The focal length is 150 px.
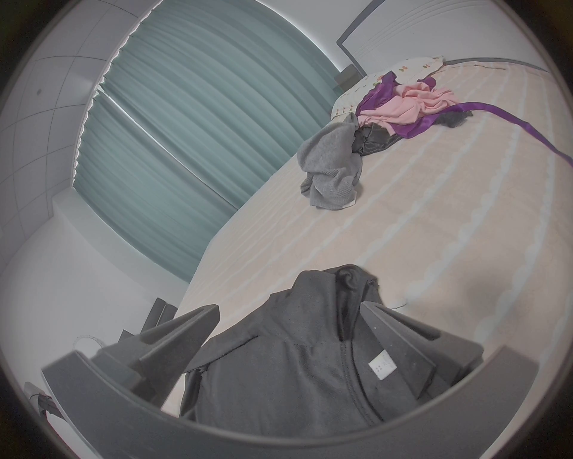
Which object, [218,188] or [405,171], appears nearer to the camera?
[405,171]

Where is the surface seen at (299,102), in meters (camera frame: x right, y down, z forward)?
(0.124, -1.137, 1.145)

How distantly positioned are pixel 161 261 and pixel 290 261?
8.328ft

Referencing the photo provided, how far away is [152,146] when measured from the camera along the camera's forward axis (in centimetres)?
116.3

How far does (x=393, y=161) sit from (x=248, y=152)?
135.8cm

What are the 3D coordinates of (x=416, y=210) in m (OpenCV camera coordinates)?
(0.174, -0.026, 0.168)

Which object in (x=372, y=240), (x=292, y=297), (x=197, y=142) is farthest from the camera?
(x=197, y=142)

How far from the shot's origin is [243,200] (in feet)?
5.228

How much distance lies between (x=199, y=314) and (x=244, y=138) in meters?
1.526

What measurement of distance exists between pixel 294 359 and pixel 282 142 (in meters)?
1.518

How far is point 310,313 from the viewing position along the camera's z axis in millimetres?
190

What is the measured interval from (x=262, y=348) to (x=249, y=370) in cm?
4.4

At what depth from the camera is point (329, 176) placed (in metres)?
0.278

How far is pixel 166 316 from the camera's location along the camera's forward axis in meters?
1.668

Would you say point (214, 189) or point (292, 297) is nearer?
point (292, 297)

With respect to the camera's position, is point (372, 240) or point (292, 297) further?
point (292, 297)

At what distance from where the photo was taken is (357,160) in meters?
0.339

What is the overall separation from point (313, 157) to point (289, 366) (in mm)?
378

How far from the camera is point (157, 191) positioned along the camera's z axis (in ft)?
4.670

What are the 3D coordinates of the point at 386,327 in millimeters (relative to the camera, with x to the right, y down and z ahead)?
(50, 48, 61)

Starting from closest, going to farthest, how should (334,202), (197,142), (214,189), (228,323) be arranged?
1. (334,202)
2. (228,323)
3. (197,142)
4. (214,189)

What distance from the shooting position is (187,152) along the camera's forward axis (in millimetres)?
1261

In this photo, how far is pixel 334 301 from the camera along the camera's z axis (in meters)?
0.173
